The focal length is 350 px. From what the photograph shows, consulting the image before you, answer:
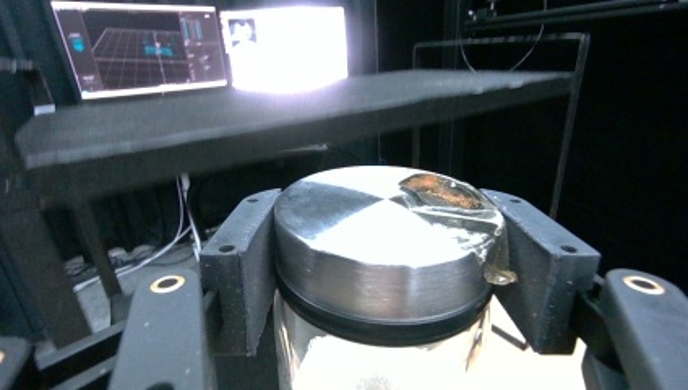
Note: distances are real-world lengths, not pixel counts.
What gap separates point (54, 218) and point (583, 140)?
7.617ft

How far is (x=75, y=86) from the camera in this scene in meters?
1.590

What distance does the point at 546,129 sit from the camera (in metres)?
1.121

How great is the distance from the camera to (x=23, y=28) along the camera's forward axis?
1.630 m

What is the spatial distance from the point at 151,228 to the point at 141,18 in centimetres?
103.0

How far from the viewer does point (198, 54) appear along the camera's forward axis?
1.863 m

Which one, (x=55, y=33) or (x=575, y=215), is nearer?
(x=575, y=215)

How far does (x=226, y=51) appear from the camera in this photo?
6.321ft

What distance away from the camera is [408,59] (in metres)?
1.364

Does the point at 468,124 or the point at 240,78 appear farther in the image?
the point at 240,78

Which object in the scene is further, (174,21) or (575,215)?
(174,21)

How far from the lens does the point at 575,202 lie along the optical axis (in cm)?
109.1

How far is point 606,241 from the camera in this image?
1029 millimetres

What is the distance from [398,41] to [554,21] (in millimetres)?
523

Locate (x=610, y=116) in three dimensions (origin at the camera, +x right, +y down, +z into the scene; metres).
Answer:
(0.738, -0.219, 0.967)

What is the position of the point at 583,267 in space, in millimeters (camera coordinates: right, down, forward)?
(47, 14, 69)

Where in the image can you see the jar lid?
(382, 236)

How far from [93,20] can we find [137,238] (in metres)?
1.038
